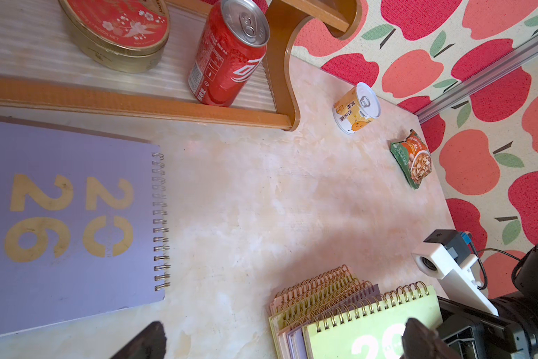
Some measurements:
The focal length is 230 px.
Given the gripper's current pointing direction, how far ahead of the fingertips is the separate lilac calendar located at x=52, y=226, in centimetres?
roughly 9.4cm

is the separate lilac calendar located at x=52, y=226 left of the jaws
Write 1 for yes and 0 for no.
1

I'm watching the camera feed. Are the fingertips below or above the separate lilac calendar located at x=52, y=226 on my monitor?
below

